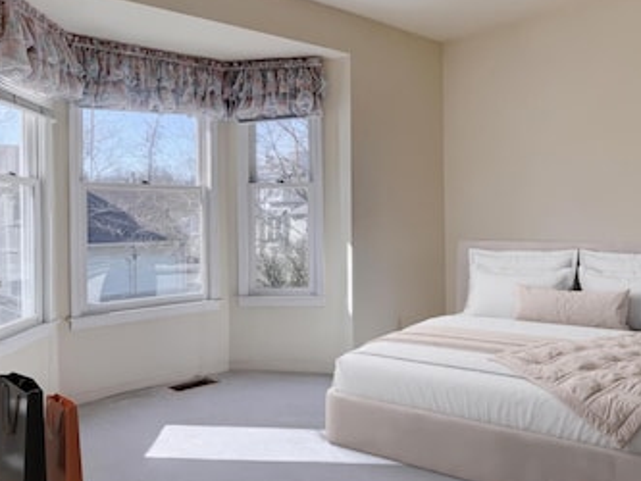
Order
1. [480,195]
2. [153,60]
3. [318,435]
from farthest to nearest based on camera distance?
1. [480,195]
2. [153,60]
3. [318,435]

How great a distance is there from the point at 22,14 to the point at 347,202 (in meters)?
2.31

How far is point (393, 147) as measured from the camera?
467cm

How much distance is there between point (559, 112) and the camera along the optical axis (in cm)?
450

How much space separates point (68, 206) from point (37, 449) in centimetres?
180

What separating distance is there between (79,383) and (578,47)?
3932mm

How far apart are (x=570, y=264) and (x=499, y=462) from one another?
6.19 feet

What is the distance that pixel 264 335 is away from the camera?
4682 mm

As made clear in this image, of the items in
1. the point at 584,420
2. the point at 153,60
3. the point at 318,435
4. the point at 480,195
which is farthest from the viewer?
the point at 480,195

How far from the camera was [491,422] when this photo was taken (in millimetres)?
2717

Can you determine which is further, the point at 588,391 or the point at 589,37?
the point at 589,37

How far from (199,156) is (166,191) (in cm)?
37

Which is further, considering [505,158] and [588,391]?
[505,158]

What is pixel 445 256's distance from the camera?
5.13 m

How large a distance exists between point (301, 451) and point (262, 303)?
164 centimetres

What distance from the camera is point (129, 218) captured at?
426 cm

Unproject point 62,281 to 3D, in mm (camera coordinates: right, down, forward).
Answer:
(-1564, 247, 3876)

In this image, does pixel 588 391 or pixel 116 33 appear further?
pixel 116 33

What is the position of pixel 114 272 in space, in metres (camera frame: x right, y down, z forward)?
(-1.35, 0.20, 4.18)

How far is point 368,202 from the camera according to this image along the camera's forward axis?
4514 millimetres

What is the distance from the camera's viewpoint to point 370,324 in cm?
456

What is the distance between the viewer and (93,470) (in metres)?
2.91

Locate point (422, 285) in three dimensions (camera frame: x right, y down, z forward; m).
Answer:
(0.78, 0.34, 4.94)
